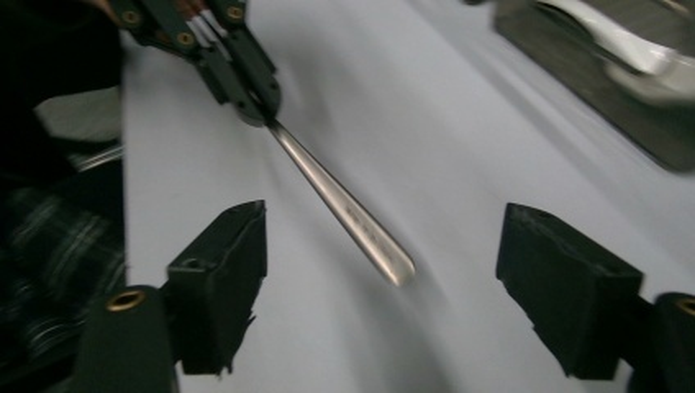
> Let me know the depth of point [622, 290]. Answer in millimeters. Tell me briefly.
The range from the camera to point [622, 290] is 64 mm.
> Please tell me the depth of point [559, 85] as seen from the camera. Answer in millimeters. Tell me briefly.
Measured from the camera, point [559, 85] is 201 mm away.
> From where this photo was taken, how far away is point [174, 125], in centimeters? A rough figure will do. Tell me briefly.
The distance from the camera to point [174, 125] is 24 cm.
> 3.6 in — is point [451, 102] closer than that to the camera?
No
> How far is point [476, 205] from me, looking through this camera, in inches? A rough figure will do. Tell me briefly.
Along the camera's viewing axis, point [476, 205] is 7 in out.
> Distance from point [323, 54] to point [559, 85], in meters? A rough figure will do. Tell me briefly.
The 3D distance between point [559, 85] and point [323, 54] comes to 0.15 m.
